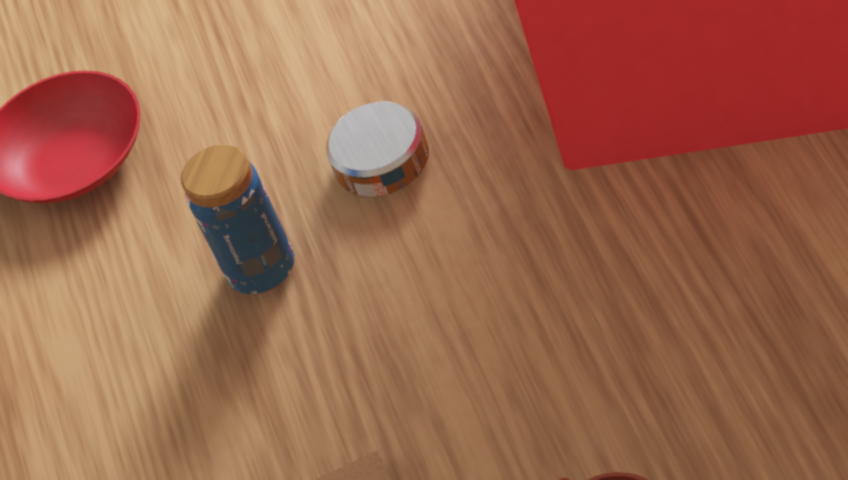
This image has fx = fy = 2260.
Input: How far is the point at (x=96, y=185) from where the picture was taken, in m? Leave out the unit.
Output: 1.99
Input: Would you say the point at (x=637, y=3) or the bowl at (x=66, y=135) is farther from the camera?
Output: bowl at (x=66, y=135)
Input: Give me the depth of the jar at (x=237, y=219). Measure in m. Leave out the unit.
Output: 1.82
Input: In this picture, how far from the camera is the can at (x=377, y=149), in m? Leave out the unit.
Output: 1.92
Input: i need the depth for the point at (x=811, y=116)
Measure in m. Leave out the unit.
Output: 1.85
